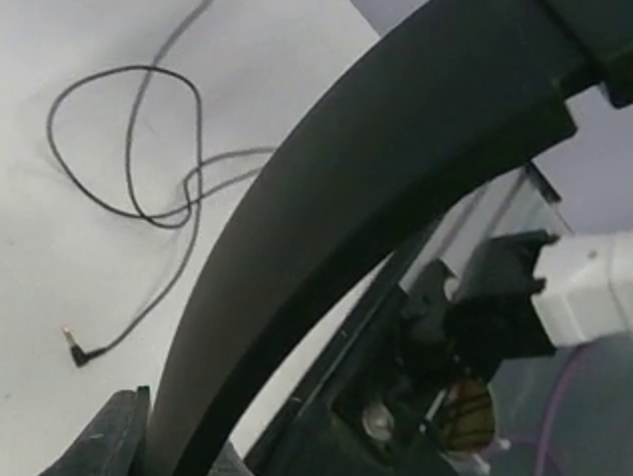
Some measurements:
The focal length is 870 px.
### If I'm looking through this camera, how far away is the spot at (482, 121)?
about 70 millimetres

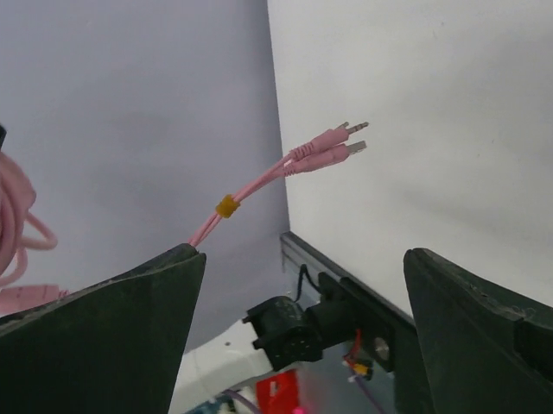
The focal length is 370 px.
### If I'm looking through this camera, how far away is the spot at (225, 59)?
about 685 millimetres

